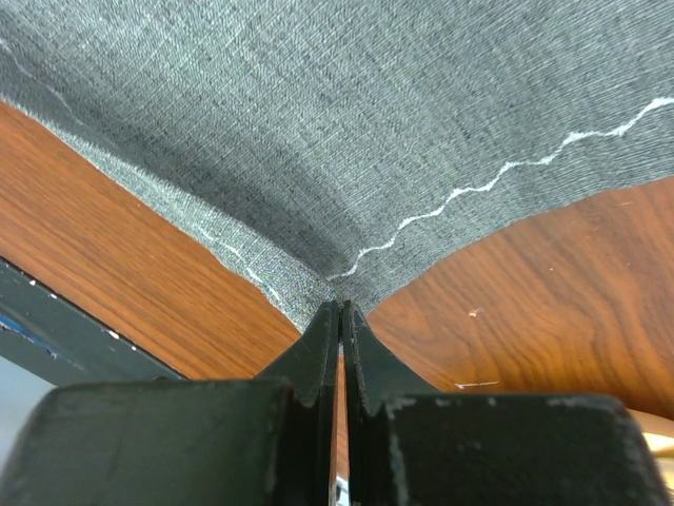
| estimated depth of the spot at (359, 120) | 14.6 cm |
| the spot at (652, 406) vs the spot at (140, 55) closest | the spot at (140, 55) |
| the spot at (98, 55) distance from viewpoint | 14.7 cm |
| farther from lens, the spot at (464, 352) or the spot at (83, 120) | the spot at (464, 352) |
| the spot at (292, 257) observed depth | 18.3 cm |
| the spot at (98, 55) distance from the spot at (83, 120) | 3.0 cm |
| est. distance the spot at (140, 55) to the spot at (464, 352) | 20.1 cm |
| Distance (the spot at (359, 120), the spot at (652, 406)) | 22.7 cm |
